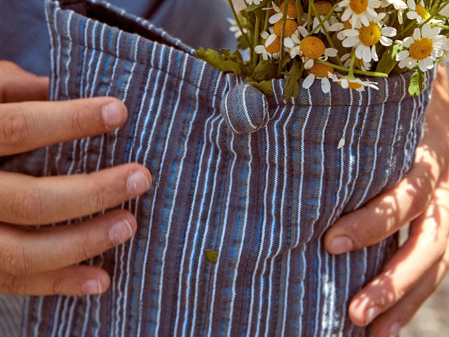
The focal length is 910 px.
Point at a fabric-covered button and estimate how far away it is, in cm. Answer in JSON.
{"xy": [245, 109], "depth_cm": 43.7}
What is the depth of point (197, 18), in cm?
60.3
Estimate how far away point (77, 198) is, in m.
0.454
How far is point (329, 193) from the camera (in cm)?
45.9
